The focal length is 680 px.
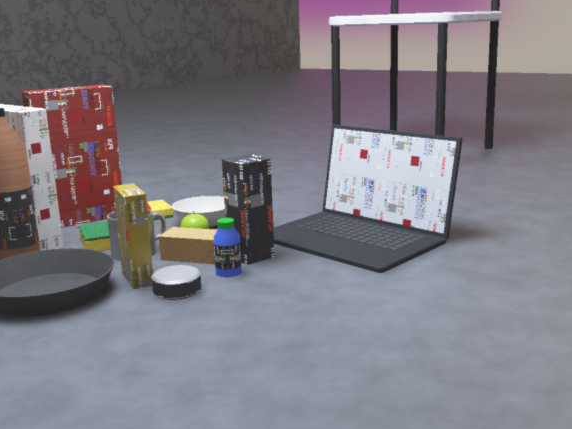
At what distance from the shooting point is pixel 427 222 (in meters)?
1.426

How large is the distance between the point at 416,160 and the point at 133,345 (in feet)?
2.409

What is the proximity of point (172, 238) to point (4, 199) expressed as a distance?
12.90 inches

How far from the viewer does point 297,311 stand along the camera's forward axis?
1.100 metres

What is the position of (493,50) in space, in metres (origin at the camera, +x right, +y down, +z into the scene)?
(0.694, -0.549, 2.270)

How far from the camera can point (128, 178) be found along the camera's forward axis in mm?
2100

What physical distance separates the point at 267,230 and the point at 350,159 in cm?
33.6

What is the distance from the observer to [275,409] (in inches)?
32.48

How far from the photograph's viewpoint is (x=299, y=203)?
1.746 meters

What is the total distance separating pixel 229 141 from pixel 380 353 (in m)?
1.838

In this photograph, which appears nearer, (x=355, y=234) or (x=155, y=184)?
(x=355, y=234)

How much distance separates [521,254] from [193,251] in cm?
64.1

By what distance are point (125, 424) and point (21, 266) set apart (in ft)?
1.909

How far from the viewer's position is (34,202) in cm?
139.1

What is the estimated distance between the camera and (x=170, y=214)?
5.430 ft

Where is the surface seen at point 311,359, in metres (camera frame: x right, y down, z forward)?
(0.035, 0.201, 0.943)

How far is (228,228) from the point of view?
1.243 metres

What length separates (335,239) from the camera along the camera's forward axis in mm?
1413

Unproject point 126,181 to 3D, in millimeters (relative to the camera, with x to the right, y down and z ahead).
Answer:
(-484, -100, 2061)
